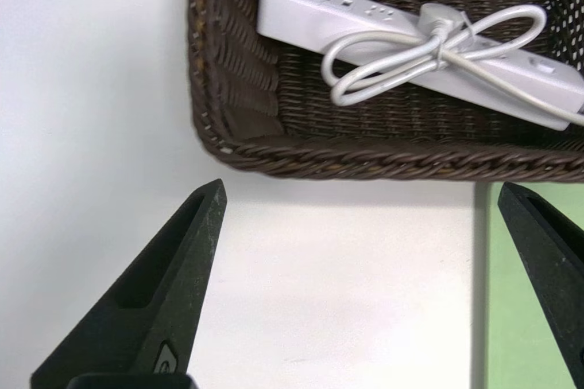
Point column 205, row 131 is 10.2 centimetres above the tabletop.
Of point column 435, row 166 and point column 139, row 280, point column 435, row 166 is lower.
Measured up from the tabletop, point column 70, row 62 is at 0.0 centimetres.
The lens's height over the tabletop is 30.8 centimetres.
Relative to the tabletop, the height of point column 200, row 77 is 10.3 centimetres.
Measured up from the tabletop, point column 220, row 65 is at 9.7 centimetres.
